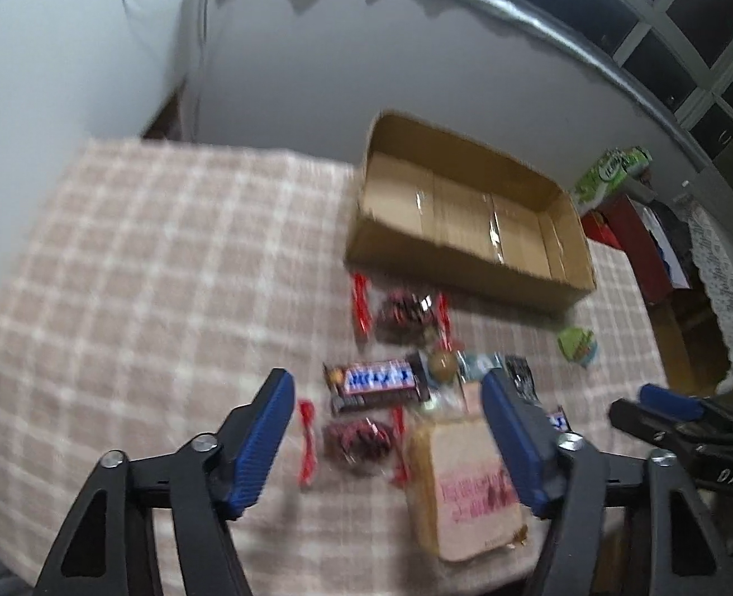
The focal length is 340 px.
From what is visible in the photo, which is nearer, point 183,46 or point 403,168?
point 403,168

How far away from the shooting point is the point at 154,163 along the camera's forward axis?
29.2cm

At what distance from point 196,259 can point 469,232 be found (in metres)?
0.278

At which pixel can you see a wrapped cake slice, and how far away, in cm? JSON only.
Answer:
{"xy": [465, 488], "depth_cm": 20.4}

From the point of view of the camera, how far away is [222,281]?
0.863 ft

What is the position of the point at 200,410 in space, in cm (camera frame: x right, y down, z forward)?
(-11.7, 7.9, 21.3)

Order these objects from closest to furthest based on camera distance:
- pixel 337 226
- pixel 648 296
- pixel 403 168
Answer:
1. pixel 337 226
2. pixel 403 168
3. pixel 648 296

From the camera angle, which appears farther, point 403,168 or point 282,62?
point 282,62

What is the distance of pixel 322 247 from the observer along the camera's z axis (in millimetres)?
306

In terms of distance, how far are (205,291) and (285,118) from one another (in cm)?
62.1

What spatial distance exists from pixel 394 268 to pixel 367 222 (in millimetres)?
62

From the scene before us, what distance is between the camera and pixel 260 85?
0.629 m

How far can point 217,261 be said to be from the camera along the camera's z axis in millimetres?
269

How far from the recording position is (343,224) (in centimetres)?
32.5

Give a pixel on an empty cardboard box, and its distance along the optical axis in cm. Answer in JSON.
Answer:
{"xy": [468, 217], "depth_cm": 37.5}

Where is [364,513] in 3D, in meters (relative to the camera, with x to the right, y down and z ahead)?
(-0.004, 0.153, 0.210)

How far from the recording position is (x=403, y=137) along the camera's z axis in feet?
1.169

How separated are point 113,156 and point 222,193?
0.153m

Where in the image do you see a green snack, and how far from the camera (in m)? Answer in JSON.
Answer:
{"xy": [578, 344], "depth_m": 0.320}

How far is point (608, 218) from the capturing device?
0.807 metres
